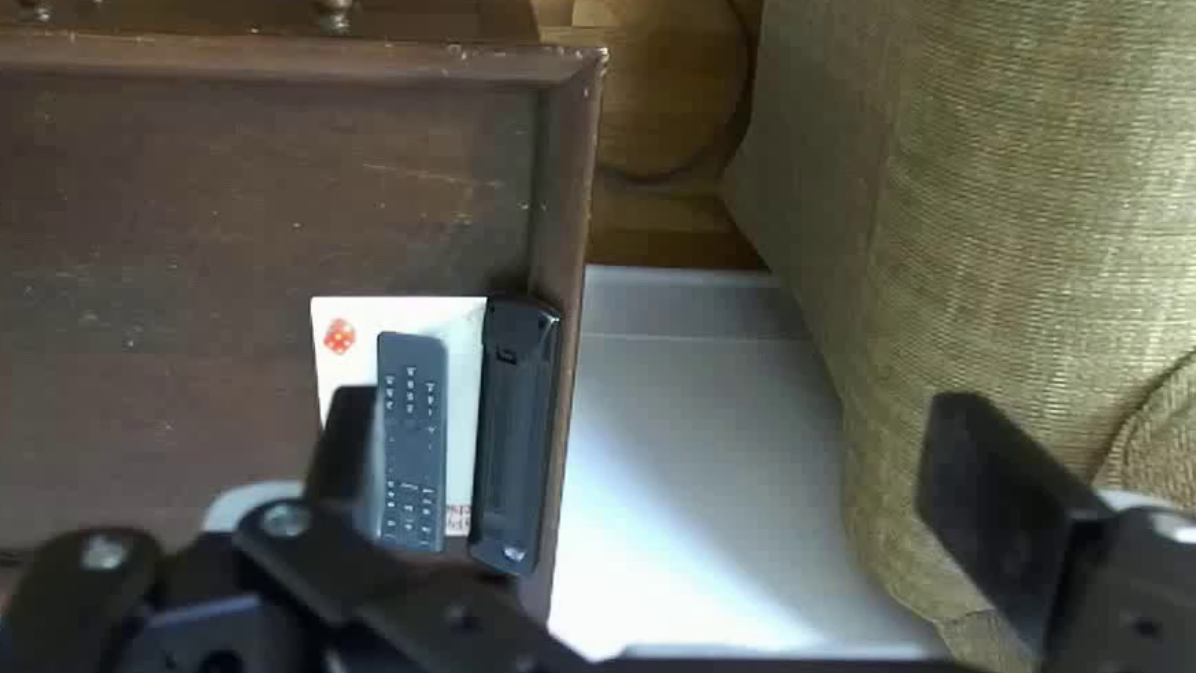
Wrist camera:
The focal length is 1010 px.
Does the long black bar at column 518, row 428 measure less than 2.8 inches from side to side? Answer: yes
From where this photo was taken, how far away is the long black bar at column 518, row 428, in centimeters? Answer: 63.1 centimeters
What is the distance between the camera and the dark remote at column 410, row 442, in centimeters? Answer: 64.7 centimeters
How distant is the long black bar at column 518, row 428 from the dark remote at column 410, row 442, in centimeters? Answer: 7.1 centimeters
